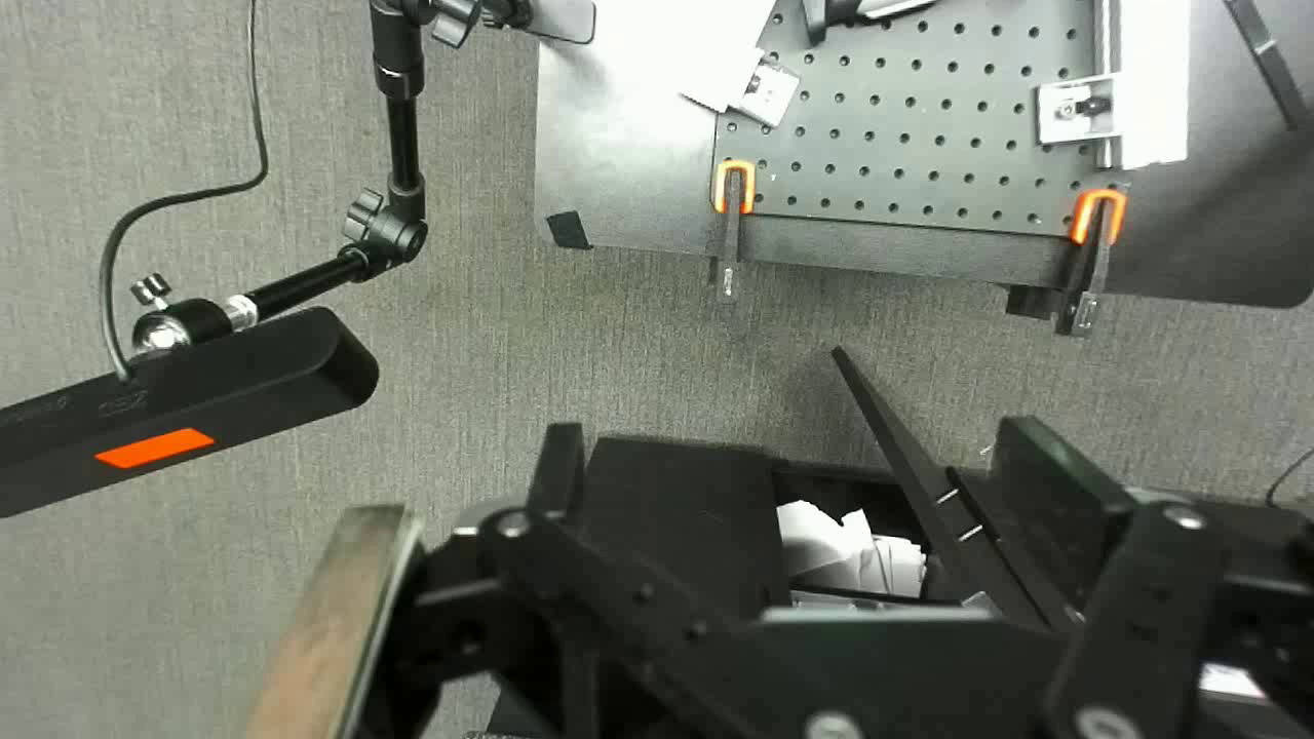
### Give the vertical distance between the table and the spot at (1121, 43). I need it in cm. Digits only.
3.1

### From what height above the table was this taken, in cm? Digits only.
63.3

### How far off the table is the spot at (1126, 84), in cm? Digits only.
3.2

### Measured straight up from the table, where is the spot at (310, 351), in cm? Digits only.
37.3

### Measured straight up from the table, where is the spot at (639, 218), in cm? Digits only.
0.0

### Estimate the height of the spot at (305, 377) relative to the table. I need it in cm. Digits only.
38.0

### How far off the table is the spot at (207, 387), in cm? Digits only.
38.0

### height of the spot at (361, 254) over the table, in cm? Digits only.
15.1

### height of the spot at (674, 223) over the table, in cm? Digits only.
0.0

